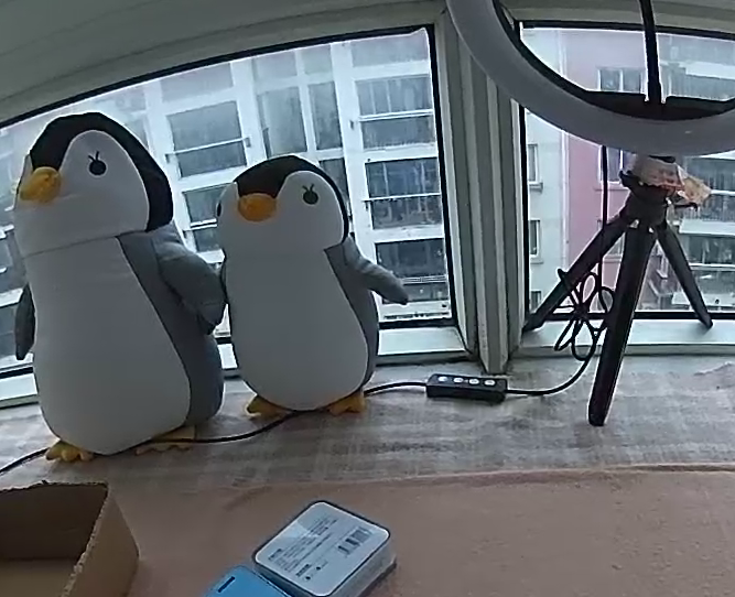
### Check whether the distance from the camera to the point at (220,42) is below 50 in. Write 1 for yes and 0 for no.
1

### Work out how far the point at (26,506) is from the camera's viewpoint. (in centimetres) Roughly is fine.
about 44 cm

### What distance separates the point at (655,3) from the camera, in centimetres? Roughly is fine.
about 48 cm

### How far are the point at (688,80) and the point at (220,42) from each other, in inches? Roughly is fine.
about 15 in

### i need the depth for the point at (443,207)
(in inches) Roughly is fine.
about 24 in

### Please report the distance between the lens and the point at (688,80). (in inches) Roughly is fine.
about 21 in

